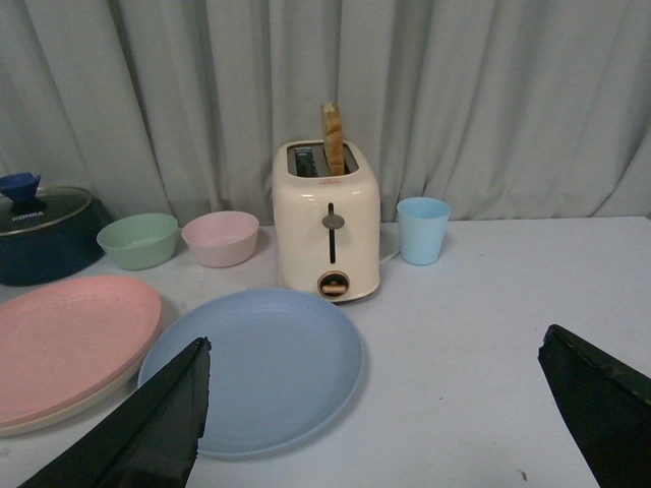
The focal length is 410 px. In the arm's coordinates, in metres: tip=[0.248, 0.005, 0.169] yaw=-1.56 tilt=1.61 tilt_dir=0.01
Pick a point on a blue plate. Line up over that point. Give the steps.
Blue plate: pixel (259, 367)
Where the gripper would land: below the picture
Offset right in the picture ≈ -0.087 m
Offset up in the picture ≈ 0.248 m
Picture right, in the arm's axes = (cos(yaw), sin(yaw)) = (cos(-1.56), sin(-1.56)) = (0.011, -1.000)
Picture up, in the arm's axes = (-sin(yaw), cos(yaw)) = (1.000, 0.011)
Move = offset right * picture right + offset up * picture up = -0.087 * (0.011, -1.000) + 0.248 * (1.000, 0.011) = (0.247, 0.090) m
New position = tip + move = (0.248, 0.005) + (0.247, 0.090) = (0.495, 0.095) m
Distance to move = sqrt(0.247^2 + 0.090^2) = 0.263 m
Lined up to begin with (within 0.02 m)? 0.263 >= 0.02, so no
